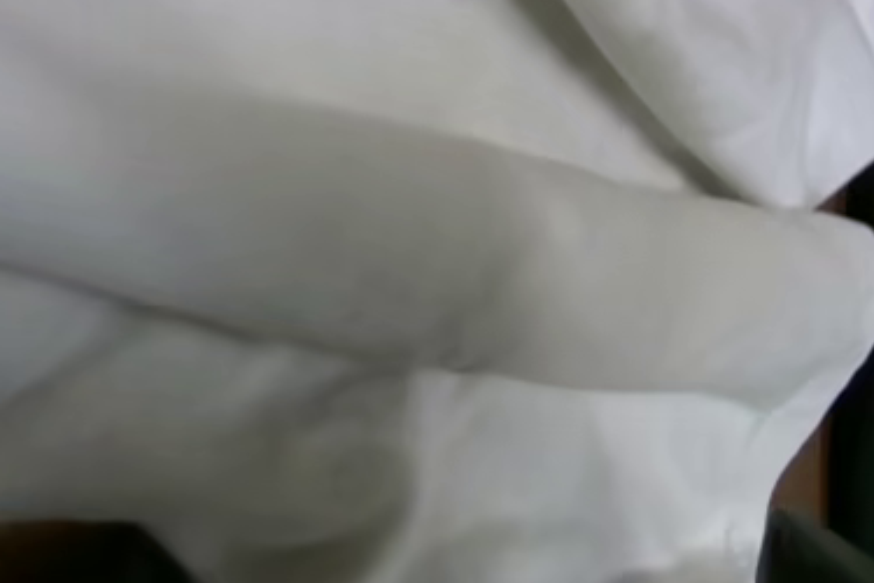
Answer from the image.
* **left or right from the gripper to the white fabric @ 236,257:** left
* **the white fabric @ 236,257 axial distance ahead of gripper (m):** 0.02
